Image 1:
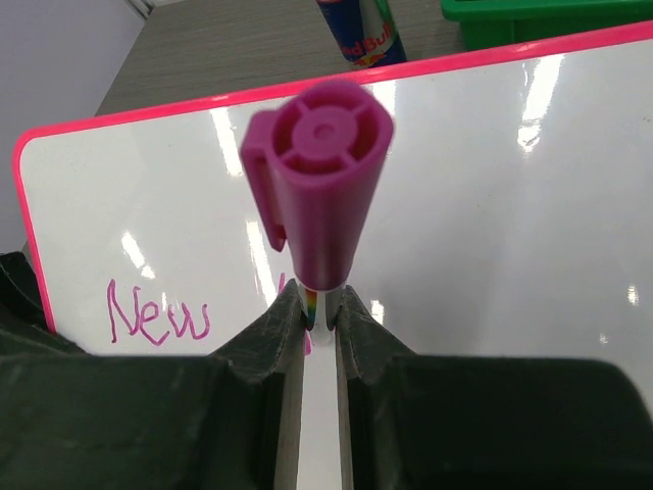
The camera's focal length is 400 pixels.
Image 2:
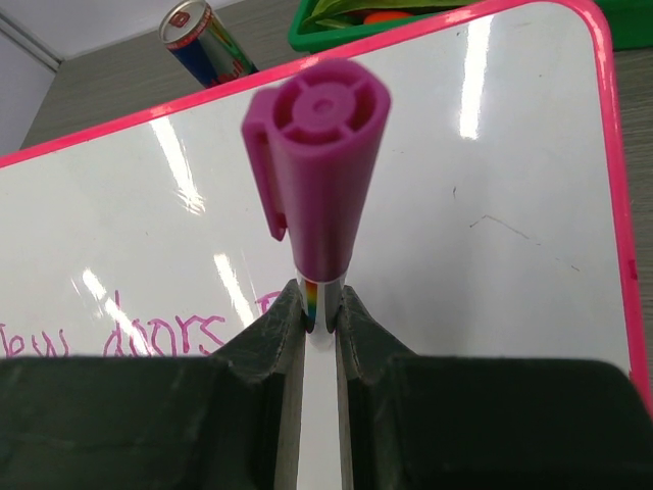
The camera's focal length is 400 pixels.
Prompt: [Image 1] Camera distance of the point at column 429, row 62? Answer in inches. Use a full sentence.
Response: The distance from the camera to the point at column 429, row 62 is 6.1 inches.

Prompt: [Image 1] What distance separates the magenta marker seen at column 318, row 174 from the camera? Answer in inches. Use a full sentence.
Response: The magenta marker seen at column 318, row 174 appears at a camera distance of 1.7 inches.

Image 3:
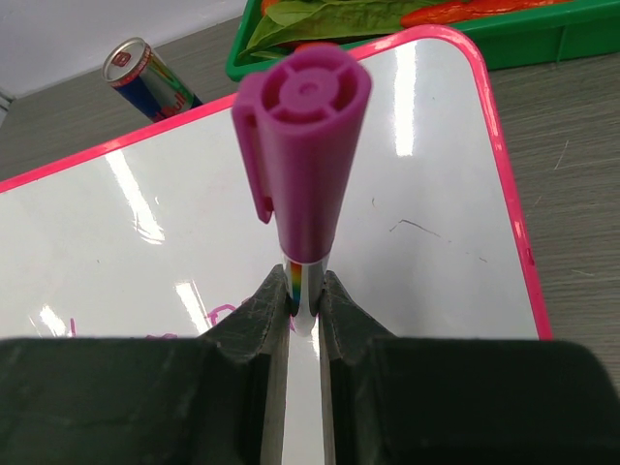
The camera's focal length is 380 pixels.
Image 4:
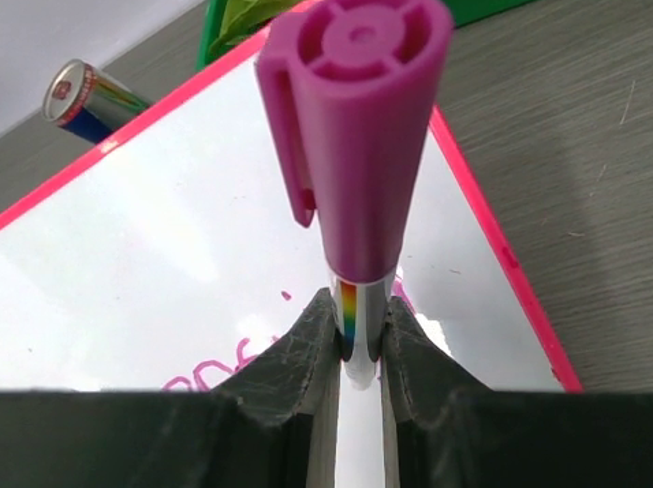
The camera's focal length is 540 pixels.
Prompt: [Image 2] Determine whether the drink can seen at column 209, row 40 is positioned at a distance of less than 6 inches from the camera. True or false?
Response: False.

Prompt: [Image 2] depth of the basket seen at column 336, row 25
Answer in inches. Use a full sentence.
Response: The basket seen at column 336, row 25 lies at roughly 15.3 inches from the camera.

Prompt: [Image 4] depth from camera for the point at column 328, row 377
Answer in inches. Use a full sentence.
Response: The point at column 328, row 377 sits 3.7 inches from the camera.

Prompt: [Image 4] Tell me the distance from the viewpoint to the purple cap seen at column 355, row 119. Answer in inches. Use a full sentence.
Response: The image puts the purple cap seen at column 355, row 119 at a depth of 1.6 inches.

